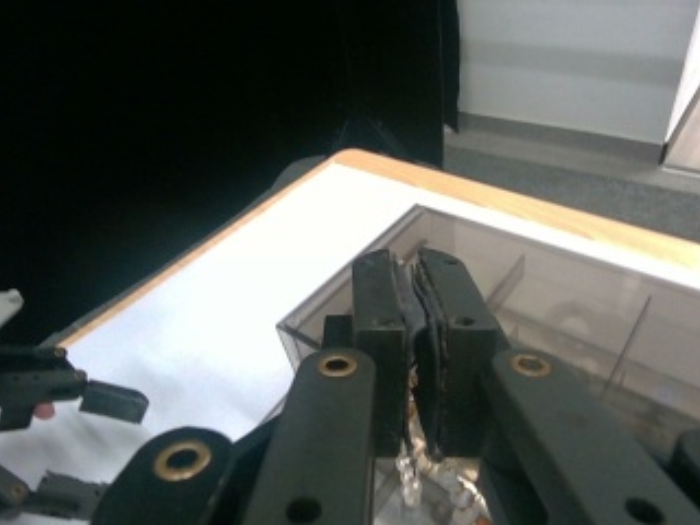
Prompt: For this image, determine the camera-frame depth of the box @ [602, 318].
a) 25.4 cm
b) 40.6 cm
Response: a

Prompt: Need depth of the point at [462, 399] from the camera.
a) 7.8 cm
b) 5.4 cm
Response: a

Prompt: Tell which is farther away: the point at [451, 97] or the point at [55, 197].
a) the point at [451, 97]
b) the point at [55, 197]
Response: a

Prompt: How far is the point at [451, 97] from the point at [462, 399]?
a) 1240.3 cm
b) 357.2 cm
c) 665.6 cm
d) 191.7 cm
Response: d

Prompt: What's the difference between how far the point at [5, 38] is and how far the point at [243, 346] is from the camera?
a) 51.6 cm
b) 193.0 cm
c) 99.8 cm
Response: a

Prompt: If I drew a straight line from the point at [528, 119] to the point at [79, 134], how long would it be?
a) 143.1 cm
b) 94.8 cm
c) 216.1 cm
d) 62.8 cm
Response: a

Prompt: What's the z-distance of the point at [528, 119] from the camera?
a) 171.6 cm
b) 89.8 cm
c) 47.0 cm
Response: a

